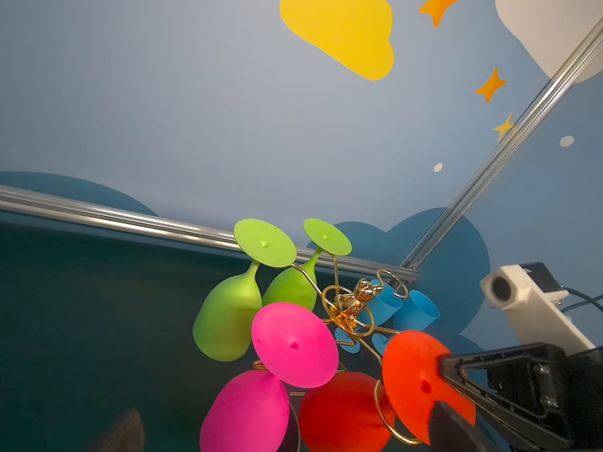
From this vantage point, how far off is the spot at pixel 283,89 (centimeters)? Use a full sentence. The camera sees the spot at pixel 283,89 at a depth of 57.3 centimeters.
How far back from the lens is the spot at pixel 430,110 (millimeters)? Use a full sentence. The spot at pixel 430,110 appears at a camera distance of 719 millimeters.
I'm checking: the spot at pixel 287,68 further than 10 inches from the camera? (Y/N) Y.
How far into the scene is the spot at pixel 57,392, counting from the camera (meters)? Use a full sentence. From the lens, the spot at pixel 57,392 is about 0.353 meters away.
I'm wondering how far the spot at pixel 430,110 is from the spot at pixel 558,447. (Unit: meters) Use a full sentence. The distance from the spot at pixel 558,447 to the spot at pixel 430,110 is 0.673 meters.
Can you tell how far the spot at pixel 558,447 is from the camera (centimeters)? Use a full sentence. From the viewpoint of this photo, the spot at pixel 558,447 is 17.7 centimeters away.
